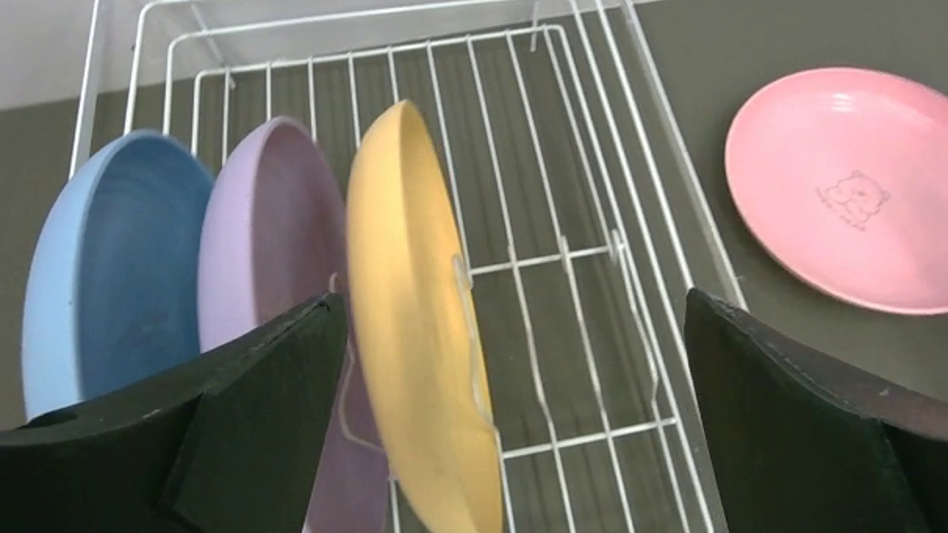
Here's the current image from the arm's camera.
### Which way should the pink plate located at 864,175 be pushed to move it toward the nearest side edge of the photo, right or left?
right

### Which way should the wrist camera pan, right or left, to push the pink plate located at 864,175 out of the image soonest?
left

### A puck slides from the lilac plate located at 272,233 horizontally toward the left border of the image. Will it go over the image's central vertical line?
no

